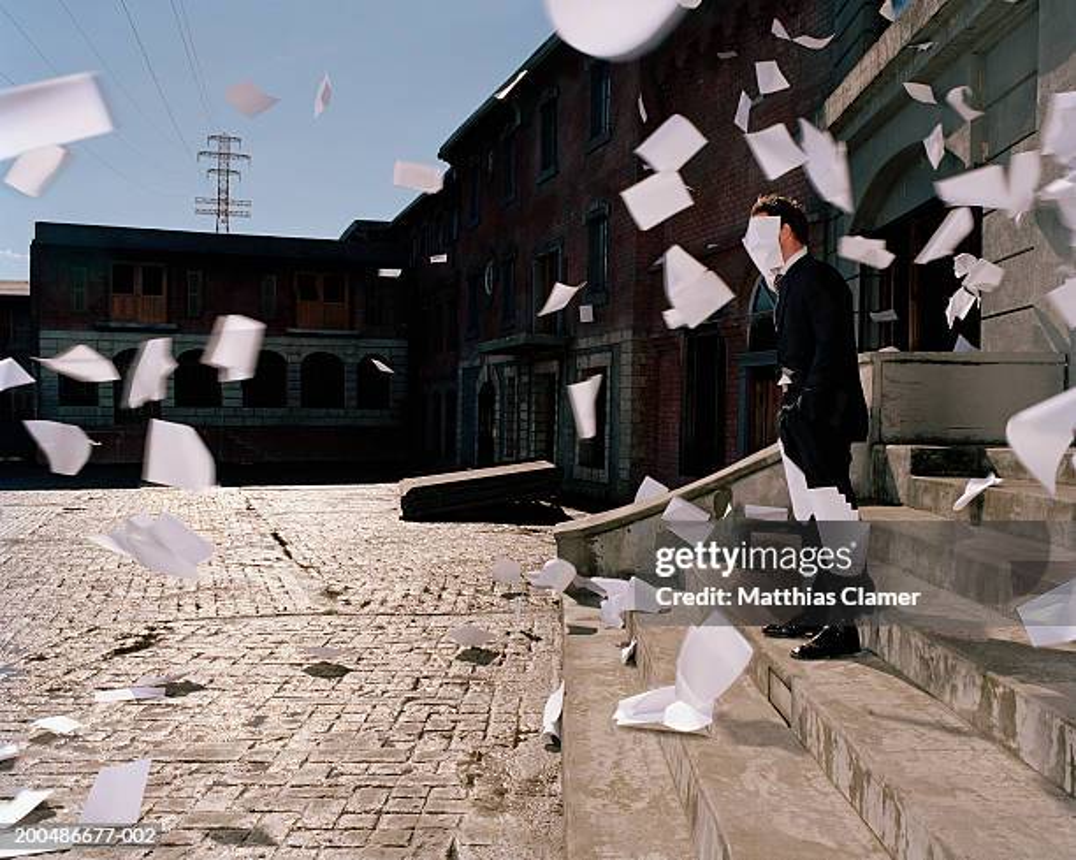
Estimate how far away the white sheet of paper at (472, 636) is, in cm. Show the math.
Opposite edges: (449, 636), (494, 636)
Actual size ~ 29.4 cm
Size in pixels = 494 - 449 = 45 px
Focal length ~ 830 px
Distance from the camera = focal length * actual size / size in pixels = 830 * 29.4 / 45 = 542.3 cm
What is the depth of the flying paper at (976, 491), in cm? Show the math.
Opposite edges: (952, 510), (998, 477)
Actual size ~ 26.9 cm
Size in pixels = sqrt((998 - 952)**2 + (510 - 477)**2) = 57 px
Distance from the camera = focal length * actual size / size in pixels = 830 * 26.9 / 57 = 391.7 cm
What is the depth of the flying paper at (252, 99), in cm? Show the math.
Opposite edges: (230, 87), (268, 111)
Actual size ~ 21.6 cm
Size in pixels = sqrt((268 - 230)**2 + (111 - 87)**2) = 45 px
Distance from the camera = focal length * actual size / size in pixels = 830 * 21.6 / 45 = 398.4 cm
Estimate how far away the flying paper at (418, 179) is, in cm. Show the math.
Opposite edges: (392, 174), (443, 180)
Actual size ~ 31.6 cm
Size in pixels = sqrt((443 - 392)**2 + (180 - 174)**2) = 51 px
Distance from the camera = focal length * actual size / size in pixels = 830 * 31.6 / 51 = 514.3 cm
